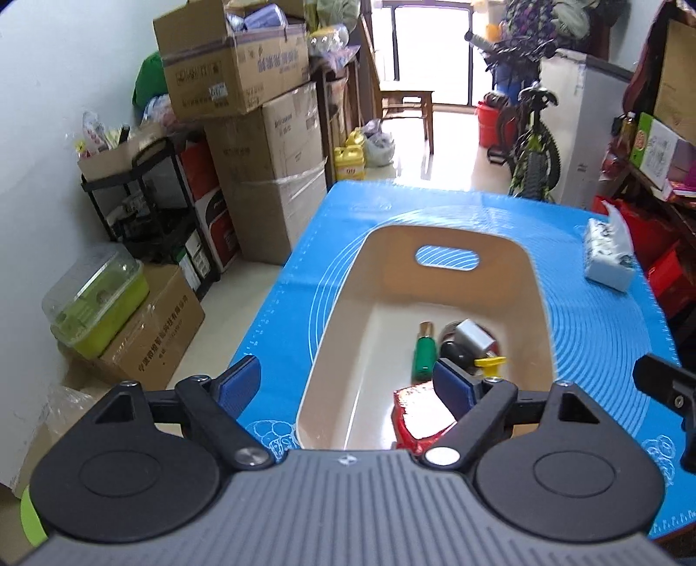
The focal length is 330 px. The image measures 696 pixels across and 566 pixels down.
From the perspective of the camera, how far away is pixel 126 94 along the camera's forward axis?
0.888m

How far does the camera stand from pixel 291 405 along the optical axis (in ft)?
1.115

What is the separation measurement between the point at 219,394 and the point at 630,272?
1.874 ft

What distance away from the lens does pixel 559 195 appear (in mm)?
1329

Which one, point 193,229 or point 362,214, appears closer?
point 362,214

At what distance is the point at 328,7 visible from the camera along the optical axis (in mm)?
1254

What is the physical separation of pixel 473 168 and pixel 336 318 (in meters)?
1.770

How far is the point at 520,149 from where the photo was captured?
2.945 ft

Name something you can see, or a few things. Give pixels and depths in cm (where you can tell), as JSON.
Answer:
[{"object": "tissue pack", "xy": [609, 257], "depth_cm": 39.9}, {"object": "beige bin", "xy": [344, 301], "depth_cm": 31.4}, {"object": "blue mat", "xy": [609, 331], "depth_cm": 36.2}, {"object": "green bottle", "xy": [424, 355], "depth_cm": 34.8}, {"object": "red packet", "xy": [420, 414], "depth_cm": 27.0}, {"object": "black cart", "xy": [144, 209]}]

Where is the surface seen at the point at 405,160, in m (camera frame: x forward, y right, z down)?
(1.817, 0.319, -0.729)

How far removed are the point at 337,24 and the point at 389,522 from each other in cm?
188.4

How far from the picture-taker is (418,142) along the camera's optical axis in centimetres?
202.0

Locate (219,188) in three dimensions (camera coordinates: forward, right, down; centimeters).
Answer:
(105.8, -47.2, -33.9)

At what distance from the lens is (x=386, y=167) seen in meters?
1.743

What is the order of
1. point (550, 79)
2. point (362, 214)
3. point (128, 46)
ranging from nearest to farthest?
point (362, 214) < point (128, 46) < point (550, 79)

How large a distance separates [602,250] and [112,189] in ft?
4.504

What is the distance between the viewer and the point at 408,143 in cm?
201.0

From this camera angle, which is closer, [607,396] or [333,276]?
[607,396]
